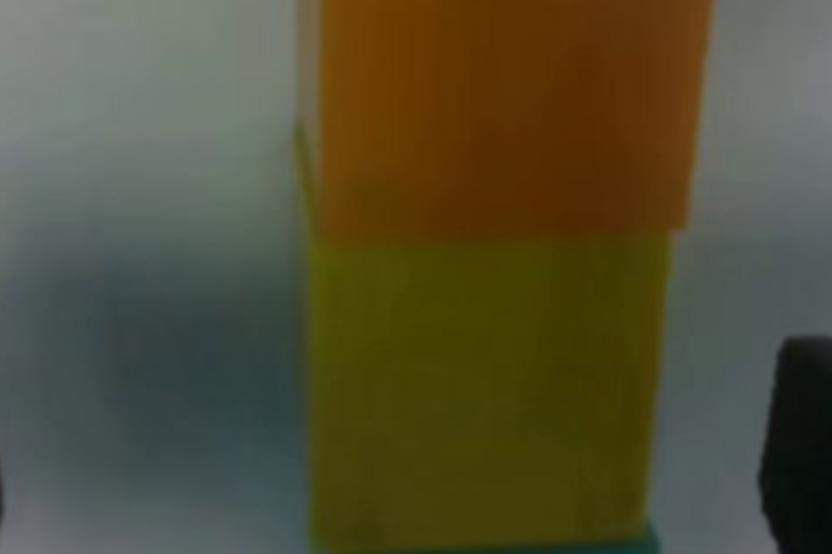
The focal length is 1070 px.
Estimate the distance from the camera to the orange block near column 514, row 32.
Approximately 4.3 in.
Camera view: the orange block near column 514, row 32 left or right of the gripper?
Right.
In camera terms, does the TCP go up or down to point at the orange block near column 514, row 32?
Up.
